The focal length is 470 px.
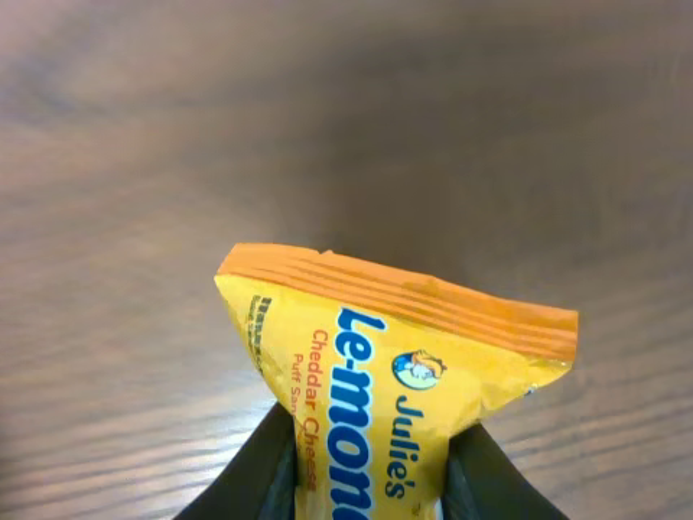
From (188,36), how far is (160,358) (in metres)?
0.12

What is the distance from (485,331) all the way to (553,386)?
105 millimetres

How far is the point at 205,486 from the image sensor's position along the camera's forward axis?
0.562 ft

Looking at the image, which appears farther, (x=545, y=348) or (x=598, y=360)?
(x=598, y=360)

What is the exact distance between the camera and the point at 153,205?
0.562ft

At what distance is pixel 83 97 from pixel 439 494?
0.18 meters

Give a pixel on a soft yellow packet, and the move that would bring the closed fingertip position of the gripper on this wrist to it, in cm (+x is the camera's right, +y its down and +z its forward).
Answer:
(396, 347), offset (0.5, -2.1, -2.4)

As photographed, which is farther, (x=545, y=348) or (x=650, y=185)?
(x=650, y=185)

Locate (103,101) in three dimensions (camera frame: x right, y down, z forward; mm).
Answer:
(-88, -58, 173)

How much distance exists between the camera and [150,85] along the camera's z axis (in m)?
0.17

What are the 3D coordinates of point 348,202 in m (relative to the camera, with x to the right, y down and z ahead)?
(0.001, -0.020, 0.165)

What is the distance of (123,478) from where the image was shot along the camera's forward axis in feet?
0.57

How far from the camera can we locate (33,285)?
6.94 inches

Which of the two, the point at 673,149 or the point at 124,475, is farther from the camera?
the point at 124,475

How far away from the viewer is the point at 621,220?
15.6 cm

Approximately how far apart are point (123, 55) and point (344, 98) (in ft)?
0.27

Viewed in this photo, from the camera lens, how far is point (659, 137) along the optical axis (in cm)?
15.5

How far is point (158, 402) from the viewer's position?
0.566ft
